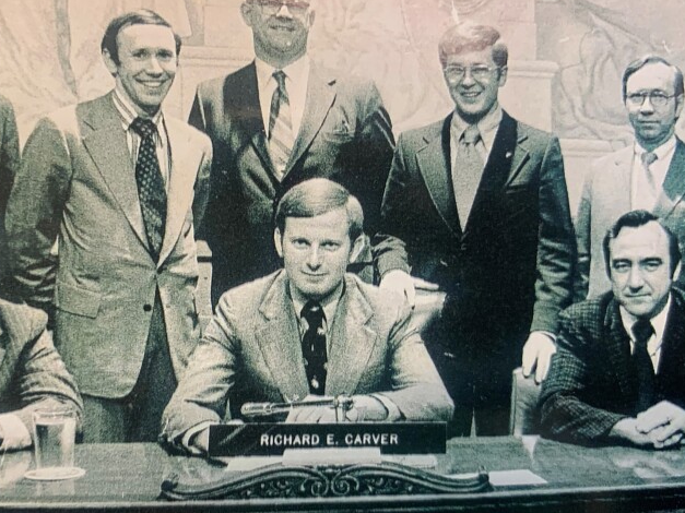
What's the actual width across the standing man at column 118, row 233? 0.42 meters
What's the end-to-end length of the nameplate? 0.54 meters
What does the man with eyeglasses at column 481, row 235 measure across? 0.46 meters
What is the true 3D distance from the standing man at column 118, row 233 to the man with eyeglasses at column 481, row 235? 0.85 meters
